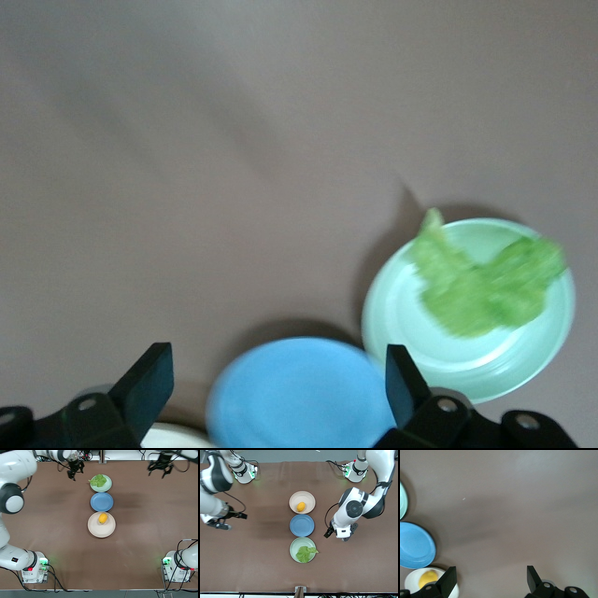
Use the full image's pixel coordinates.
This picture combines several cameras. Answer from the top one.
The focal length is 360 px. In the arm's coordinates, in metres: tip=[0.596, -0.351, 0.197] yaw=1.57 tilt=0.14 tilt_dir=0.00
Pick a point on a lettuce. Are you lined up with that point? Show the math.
Lettuce: at (478, 285)
Going straight down, the gripper lands at: (291, 245)
Gap right in the image ≈ 0.179 m
Gap up in the image ≈ -0.038 m
Image right, in the arm's axes = (cos(yaw), sin(yaw)) = (cos(1.57), sin(1.57)) = (0.001, 1.000)
Image up, in the arm's axes = (-sin(yaw), cos(yaw)) = (-1.000, 0.001)
Move = gap right × image right + gap up × image up = 0.179 × (0.001, 1.000) + (-0.038) × (-1.000, 0.001) = (0.038, 0.179) m
New position = tip + move = (0.596, -0.351) + (0.038, 0.179) = (0.634, -0.172) m
Length of the move = √(0.038² + 0.179²) = 0.183 m
Lined up (within 0.02 m)? 0.183 ≥ 0.02, so no
